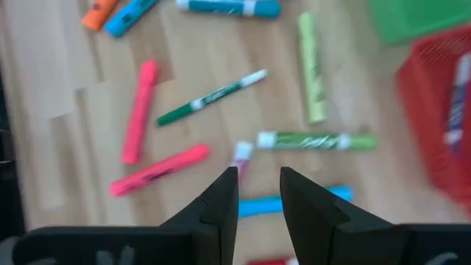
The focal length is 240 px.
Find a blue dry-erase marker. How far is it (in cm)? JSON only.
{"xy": [123, 20], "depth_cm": 28.6}
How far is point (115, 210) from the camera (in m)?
0.28
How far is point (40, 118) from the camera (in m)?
0.31
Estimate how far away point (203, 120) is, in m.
0.28
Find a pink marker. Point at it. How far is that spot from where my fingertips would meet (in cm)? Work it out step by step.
Where the fingertips would meet: at (259, 174), depth ≈ 10.9 cm
Pink marker: at (149, 68), depth ≈ 27.7 cm
Forward = object depth - fingertip depth = 27.7 - 10.9 = 16.8 cm
Right of the fingertips ≈ -11.1 cm
Down from the fingertips ≈ -9.4 cm
Straight-line distance = √(forward² + right² + down²) = √(16.8² + (-11.1)² + (-9.4)²) = 22.2 cm
